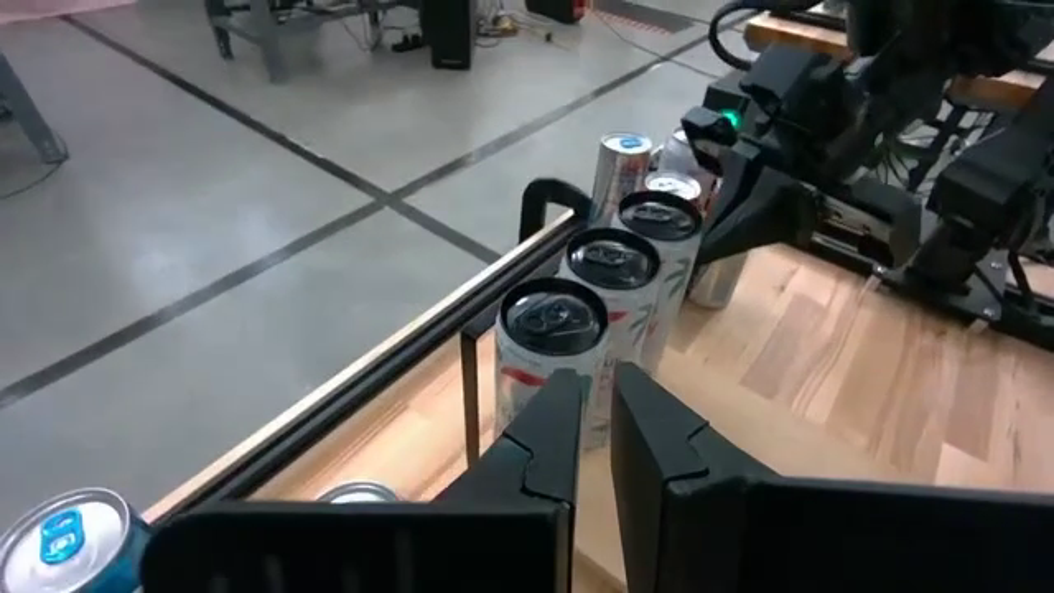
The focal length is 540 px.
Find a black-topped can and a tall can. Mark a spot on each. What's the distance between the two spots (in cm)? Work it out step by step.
Black-topped can: pixel (550, 323), depth ≈ 25.5 cm
Tall can: pixel (656, 214), depth ≈ 33.3 cm
Gap across the image ≈ 9.4 cm
Depth gap = 33.3 - 25.5 = 7.8 cm
Total distance = sqrt(gap across the image^2 + depth gap^2) = sqrt(9.4^2 + 7.8^2) = 12.2 cm
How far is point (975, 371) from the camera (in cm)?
53.0
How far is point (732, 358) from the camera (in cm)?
52.5
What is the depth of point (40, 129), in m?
2.184
